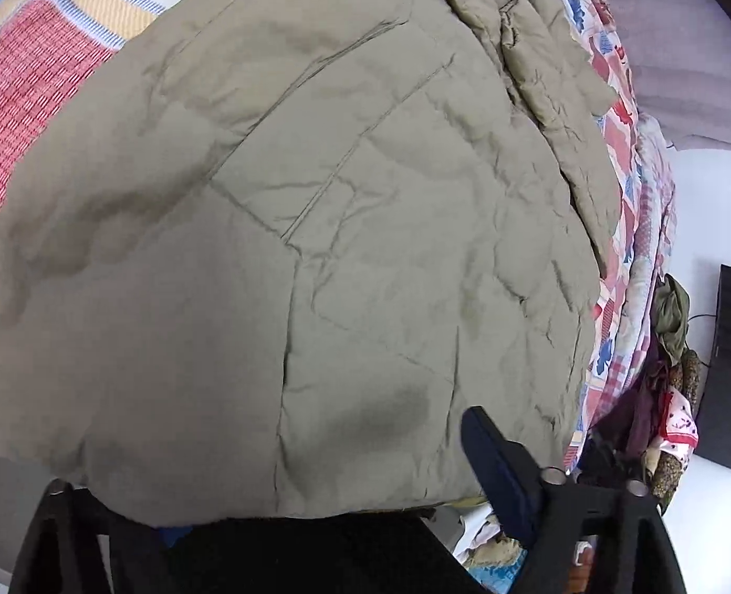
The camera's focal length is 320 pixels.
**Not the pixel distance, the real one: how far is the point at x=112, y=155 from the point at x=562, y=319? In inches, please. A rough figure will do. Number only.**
15

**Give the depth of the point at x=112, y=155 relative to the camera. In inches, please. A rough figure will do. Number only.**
3

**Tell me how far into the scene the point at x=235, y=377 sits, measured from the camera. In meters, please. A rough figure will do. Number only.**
0.09

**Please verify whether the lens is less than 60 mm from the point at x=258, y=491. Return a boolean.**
false

